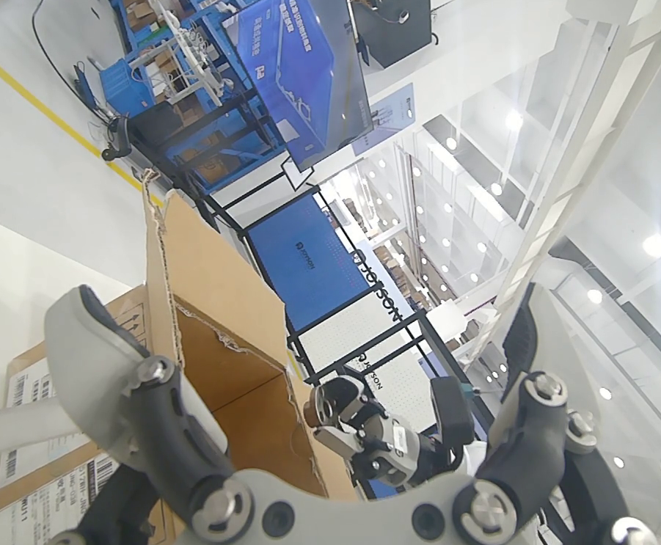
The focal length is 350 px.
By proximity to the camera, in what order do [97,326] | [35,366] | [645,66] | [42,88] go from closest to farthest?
[97,326]
[35,366]
[42,88]
[645,66]

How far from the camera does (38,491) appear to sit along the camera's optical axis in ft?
0.894

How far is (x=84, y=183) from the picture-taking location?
6.183ft

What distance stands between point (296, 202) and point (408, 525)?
3.810 meters

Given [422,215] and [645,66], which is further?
[422,215]

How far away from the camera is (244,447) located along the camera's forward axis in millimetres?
504

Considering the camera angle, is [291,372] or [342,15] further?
[342,15]

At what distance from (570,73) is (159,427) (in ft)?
16.871

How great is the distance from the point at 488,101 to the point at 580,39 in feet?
4.970

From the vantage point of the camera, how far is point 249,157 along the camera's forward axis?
3.364 m

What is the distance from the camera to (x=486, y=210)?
5876 millimetres

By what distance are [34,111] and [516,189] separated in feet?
18.662

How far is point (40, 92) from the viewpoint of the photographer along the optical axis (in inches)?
74.49

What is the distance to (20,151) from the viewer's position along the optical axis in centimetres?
152.2

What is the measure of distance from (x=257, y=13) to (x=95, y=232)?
154.7cm

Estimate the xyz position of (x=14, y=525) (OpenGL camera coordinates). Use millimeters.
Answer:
(-248, -197, -262)

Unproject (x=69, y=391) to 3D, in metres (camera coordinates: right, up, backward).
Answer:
(-0.067, -0.030, -0.091)

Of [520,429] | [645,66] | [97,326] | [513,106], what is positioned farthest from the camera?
[513,106]

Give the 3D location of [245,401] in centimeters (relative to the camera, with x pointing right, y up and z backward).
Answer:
(-12.9, -19.6, -53.8)

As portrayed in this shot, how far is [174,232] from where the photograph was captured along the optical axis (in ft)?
1.175

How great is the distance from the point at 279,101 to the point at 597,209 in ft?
15.320

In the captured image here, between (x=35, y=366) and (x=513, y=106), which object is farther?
(x=513, y=106)

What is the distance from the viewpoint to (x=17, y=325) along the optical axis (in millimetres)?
385
